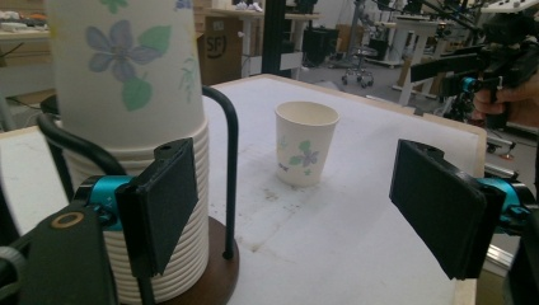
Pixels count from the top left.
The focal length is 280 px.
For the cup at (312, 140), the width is 5.5 cm.
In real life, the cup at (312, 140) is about 9.9 cm long.
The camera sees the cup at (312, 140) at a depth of 27.7 cm.
